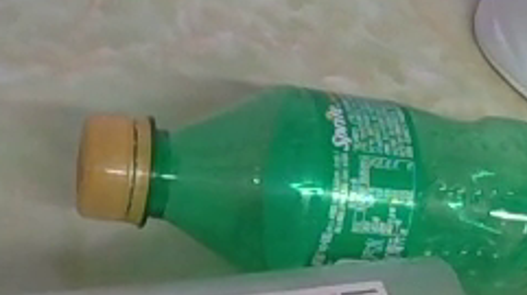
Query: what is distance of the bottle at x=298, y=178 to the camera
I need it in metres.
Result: 0.239 m
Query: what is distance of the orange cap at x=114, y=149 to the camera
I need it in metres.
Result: 0.233 m
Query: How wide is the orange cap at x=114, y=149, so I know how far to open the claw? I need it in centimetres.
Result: 1.9 cm
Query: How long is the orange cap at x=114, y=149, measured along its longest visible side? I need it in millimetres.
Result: 28 mm
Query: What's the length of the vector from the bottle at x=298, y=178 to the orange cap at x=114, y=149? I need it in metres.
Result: 0.050 m
